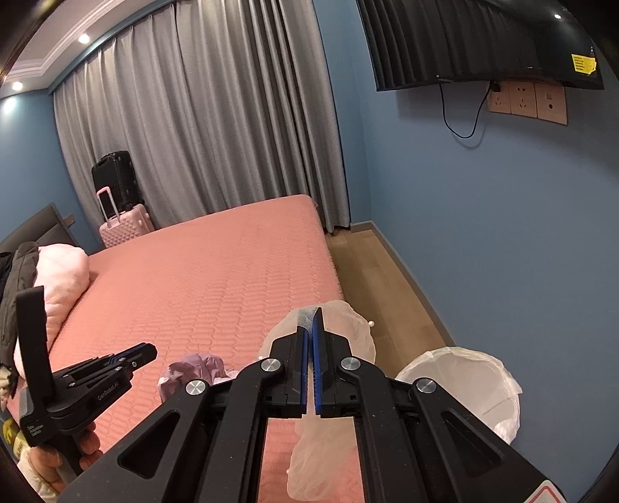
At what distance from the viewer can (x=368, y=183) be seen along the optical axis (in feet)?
5.37

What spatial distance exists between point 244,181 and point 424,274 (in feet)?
4.25

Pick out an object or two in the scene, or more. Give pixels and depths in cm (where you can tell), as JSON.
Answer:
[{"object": "lined bin", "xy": [464, 372], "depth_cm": 34.6}, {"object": "thin translucent bag", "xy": [348, 329]}]

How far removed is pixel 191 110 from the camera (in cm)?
122.0

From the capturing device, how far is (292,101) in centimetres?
129.2

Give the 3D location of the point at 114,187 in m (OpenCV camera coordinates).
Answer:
(-1.441, -0.541, 1.257)

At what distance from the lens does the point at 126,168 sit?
4.255 feet

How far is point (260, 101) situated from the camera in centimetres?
125.0

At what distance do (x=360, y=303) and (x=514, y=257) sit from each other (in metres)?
0.83

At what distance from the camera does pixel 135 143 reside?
127.2 cm

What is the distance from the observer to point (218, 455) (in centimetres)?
4.2

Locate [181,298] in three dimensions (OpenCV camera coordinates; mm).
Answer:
(-392, 115, 645)

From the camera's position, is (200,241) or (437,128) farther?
(200,241)

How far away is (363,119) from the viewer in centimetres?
134.2

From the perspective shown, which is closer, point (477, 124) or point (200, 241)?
point (477, 124)

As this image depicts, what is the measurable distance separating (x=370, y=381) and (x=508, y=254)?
0.65 meters

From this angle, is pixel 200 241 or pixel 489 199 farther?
pixel 200 241

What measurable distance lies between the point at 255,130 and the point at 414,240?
118.6 centimetres
